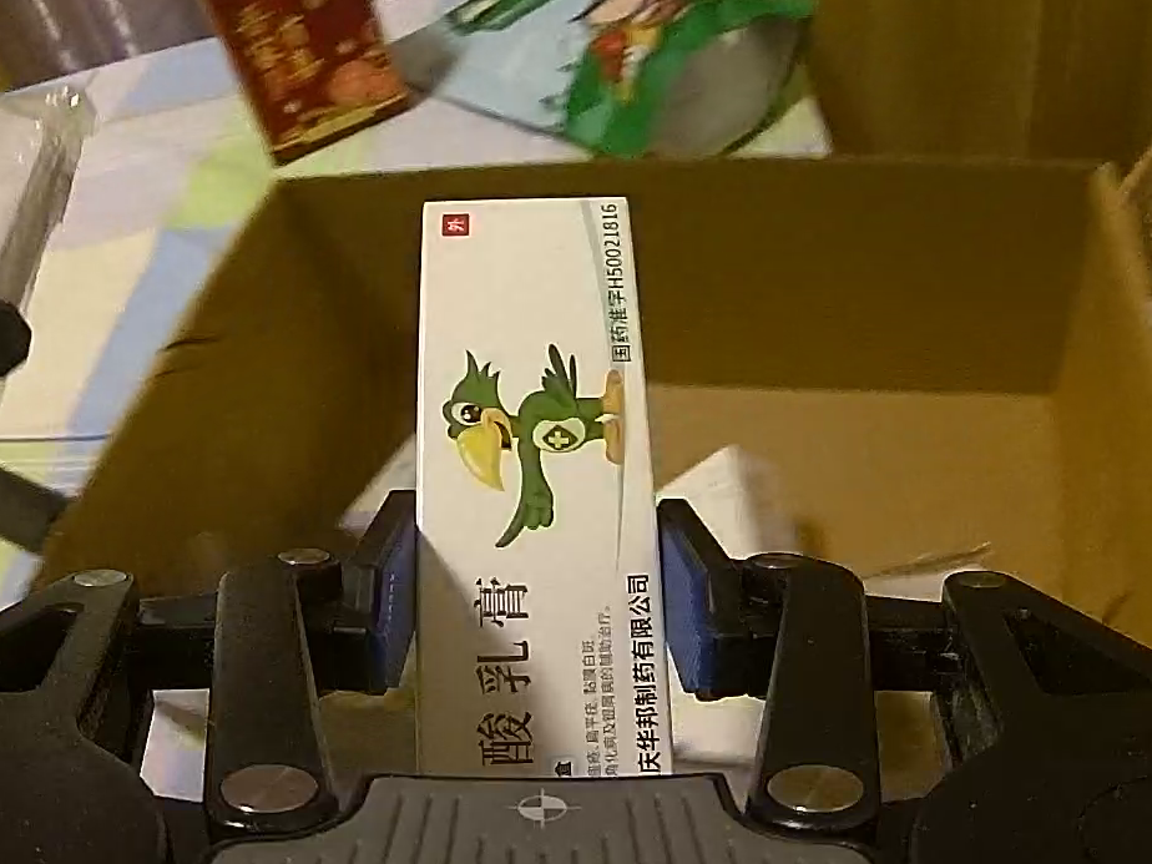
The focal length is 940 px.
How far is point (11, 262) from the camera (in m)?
0.198
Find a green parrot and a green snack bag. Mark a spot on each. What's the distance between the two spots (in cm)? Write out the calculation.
Green parrot: pixel (554, 422), depth ≈ 13.0 cm
Green snack bag: pixel (622, 55), depth ≈ 51.0 cm
Difference across the image ≈ 16.0 cm
Depth difference = 51.0 − 13.0 = 38.0 cm
Straight-line distance = √(difference across the image² + depth difference²) = √(16.0² + 38.0²) = 41.2 cm
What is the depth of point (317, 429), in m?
0.409
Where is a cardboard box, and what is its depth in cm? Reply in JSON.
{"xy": [928, 342], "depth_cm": 35.6}
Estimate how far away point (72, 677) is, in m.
0.067
